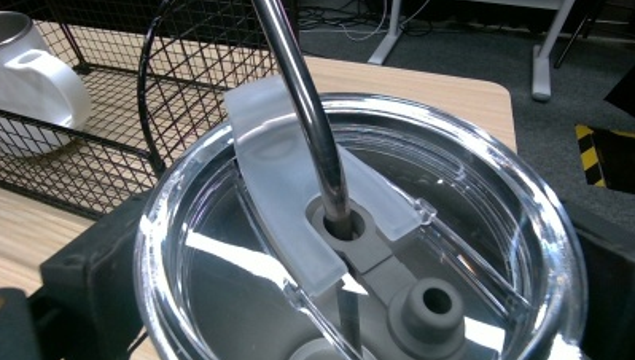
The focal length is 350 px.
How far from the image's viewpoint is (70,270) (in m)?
0.055

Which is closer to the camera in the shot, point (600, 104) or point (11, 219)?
point (11, 219)

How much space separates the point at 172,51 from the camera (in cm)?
47.5

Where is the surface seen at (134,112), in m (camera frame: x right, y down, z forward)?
(-0.207, -0.077, 0.384)

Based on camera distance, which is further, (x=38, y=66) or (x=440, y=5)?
(x=440, y=5)

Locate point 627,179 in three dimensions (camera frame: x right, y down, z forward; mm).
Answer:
(1055, -3, 1188)

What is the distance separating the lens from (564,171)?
1.222m

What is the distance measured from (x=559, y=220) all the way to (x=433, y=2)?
229.2 cm

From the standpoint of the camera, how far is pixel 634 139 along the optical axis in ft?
4.388

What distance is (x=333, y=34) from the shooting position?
2.014 m

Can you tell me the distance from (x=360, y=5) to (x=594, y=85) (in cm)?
135.3

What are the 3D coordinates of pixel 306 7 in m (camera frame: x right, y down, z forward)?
(-0.077, -1.175, 2.331)

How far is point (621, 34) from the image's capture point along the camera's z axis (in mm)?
1927

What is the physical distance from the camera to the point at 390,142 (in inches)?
3.94

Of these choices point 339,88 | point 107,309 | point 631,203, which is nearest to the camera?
point 107,309

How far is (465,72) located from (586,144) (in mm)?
629

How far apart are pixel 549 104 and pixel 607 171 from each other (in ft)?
1.371

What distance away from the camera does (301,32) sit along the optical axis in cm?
203.1

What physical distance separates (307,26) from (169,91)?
1.884 meters

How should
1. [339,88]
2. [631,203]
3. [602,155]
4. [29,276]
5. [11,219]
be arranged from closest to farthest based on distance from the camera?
[29,276] < [11,219] < [339,88] < [631,203] < [602,155]

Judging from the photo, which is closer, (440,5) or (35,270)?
(35,270)

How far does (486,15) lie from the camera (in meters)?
2.039

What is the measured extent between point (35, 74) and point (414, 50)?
6.209ft
